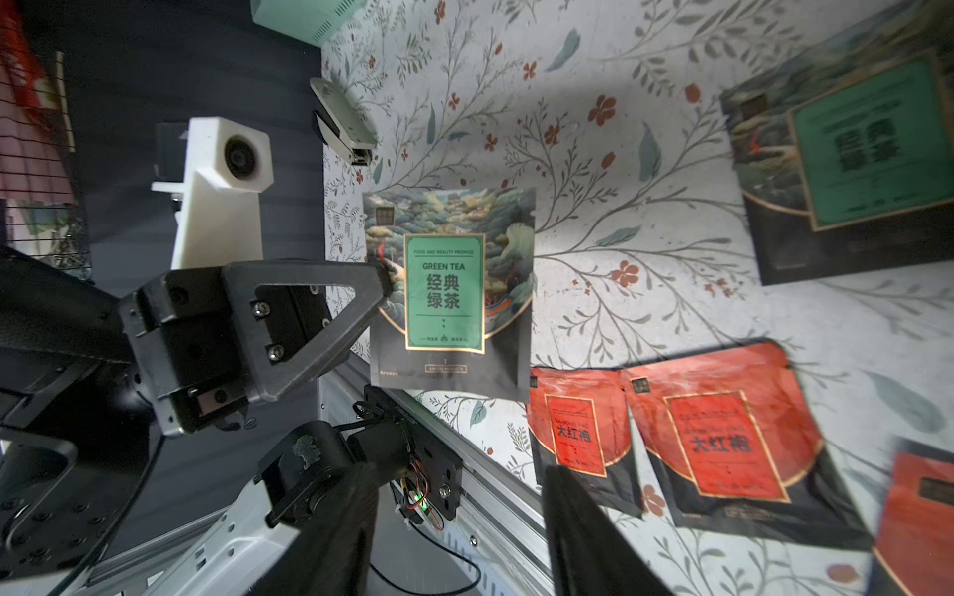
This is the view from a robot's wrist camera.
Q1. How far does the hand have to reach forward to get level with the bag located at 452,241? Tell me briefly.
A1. Approximately 0.077 m.

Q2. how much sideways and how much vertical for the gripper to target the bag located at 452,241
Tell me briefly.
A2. Shift it 0.006 m to the left and 0.041 m up.

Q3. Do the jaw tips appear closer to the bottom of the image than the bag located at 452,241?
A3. Yes.

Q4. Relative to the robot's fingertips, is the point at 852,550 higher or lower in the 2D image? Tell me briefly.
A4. The point at 852,550 is lower in the 2D image.

